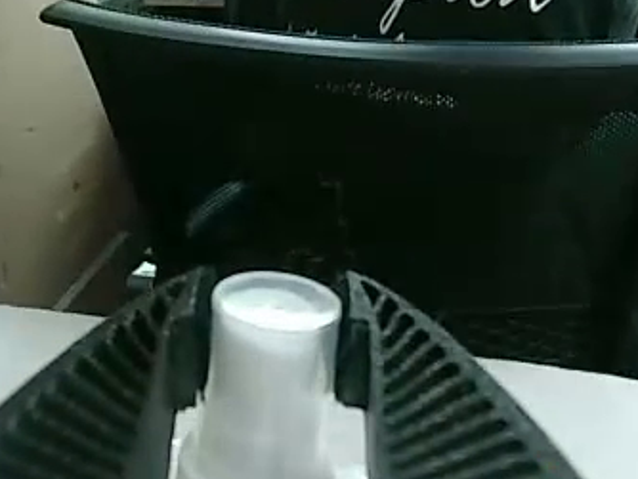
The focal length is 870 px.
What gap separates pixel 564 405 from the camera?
0.494 meters

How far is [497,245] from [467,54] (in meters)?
0.178

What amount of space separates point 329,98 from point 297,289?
446mm

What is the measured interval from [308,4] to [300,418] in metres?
0.738

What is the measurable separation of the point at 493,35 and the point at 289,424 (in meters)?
0.717

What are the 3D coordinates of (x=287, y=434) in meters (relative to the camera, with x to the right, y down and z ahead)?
(-0.005, 0.029, 0.136)

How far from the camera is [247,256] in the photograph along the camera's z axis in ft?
2.382

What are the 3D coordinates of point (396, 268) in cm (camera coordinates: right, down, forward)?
(6.1, 2.2, 69.2)

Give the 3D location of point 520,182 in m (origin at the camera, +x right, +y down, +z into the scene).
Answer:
(0.140, -0.040, 0.609)

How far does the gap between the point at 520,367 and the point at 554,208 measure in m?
0.153

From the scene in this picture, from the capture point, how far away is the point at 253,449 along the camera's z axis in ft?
0.446

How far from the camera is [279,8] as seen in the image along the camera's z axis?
851mm

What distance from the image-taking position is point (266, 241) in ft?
2.334

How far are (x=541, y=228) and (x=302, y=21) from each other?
33.2 centimetres

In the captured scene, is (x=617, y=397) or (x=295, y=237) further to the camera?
(x=295, y=237)

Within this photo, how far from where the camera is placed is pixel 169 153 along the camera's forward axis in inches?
26.52

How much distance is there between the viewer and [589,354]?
72.3 centimetres

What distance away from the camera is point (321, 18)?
0.826 metres

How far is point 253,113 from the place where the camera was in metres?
0.600
